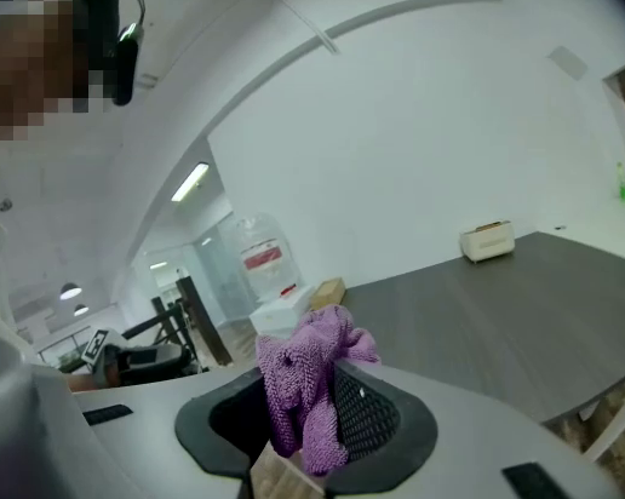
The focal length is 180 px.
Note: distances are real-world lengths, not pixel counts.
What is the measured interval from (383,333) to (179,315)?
6.854 feet

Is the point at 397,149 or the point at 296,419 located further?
the point at 397,149

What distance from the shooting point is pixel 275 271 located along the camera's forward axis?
88.5 cm

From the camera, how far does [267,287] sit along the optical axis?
2.881 ft

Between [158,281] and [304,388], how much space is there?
4.51m

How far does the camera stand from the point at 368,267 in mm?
935

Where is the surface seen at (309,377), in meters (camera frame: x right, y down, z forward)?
(-0.001, 0.063, 0.077)

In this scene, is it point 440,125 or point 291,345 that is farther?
point 440,125

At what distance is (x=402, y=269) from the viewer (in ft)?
2.85

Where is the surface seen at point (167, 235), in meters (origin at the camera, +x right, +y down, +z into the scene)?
(-3.268, -0.384, 3.491)

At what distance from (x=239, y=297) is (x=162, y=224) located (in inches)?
95.67

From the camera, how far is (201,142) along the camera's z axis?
1276 millimetres

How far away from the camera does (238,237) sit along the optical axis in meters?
0.88

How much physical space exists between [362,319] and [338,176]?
69.3 cm

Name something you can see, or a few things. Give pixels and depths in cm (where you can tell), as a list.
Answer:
- cloth [305,393]: 7.4 cm
- cream box [487,241]

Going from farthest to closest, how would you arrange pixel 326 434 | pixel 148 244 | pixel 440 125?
pixel 148 244
pixel 440 125
pixel 326 434

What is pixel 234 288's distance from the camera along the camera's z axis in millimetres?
3643

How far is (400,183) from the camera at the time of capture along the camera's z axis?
80.4 cm
